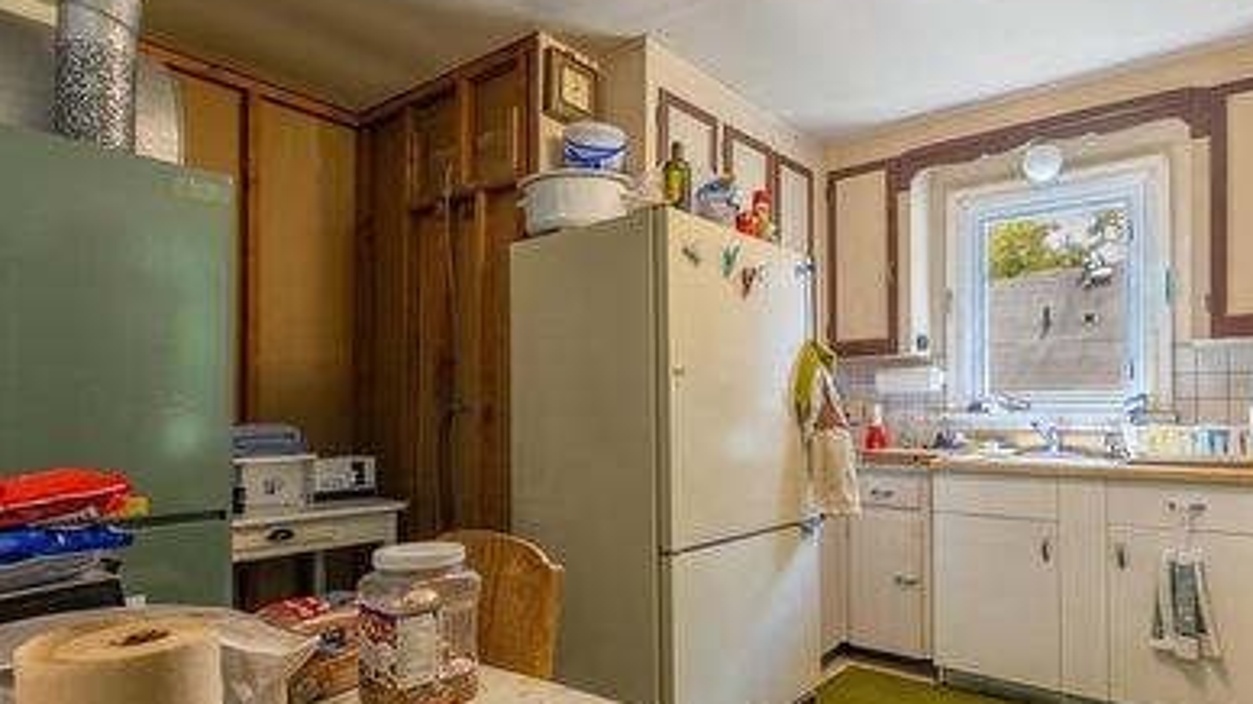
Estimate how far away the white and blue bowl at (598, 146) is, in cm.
220.5
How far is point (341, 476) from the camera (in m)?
2.592
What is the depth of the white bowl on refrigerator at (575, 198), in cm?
213.7
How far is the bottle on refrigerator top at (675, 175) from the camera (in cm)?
220.7
